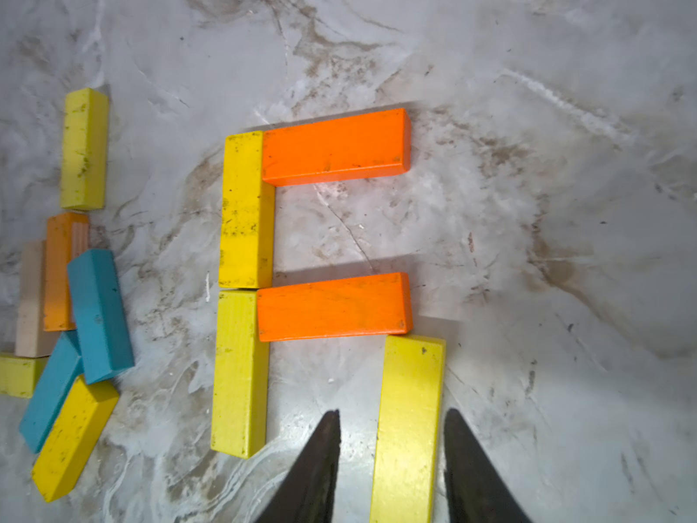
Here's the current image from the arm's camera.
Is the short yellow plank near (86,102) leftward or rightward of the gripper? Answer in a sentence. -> The answer is left.
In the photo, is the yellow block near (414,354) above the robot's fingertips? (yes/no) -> Yes.
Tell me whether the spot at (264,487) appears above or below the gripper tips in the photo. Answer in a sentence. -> In the photo, the spot at (264,487) is below the gripper tips.
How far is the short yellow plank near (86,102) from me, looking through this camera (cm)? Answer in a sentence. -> It's about 23.3 centimetres away.
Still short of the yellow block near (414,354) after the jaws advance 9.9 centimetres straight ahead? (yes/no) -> no
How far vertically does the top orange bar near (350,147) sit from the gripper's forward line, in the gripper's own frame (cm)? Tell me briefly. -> 6.7 centimetres up.
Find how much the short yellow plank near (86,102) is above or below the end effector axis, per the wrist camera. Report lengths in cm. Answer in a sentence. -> Move 8.8 centimetres up.
